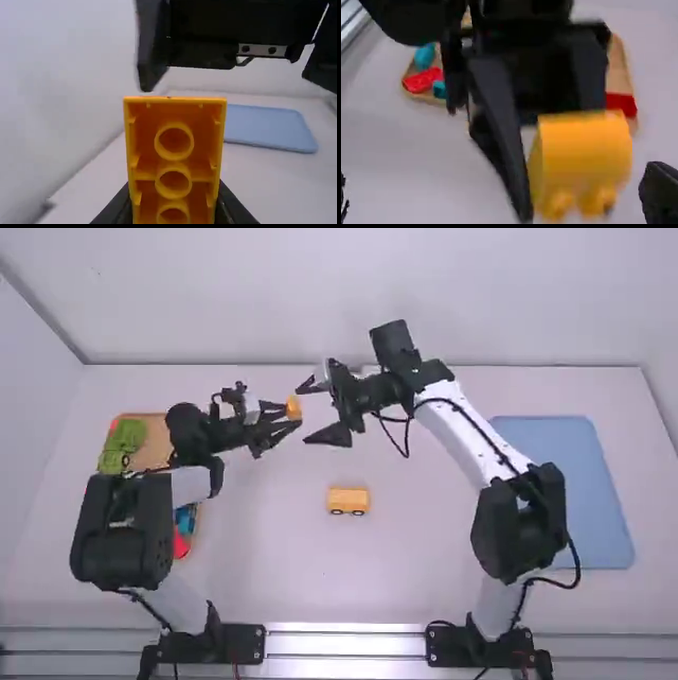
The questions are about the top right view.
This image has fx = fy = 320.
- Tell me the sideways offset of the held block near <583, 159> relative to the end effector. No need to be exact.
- 0.03 m right
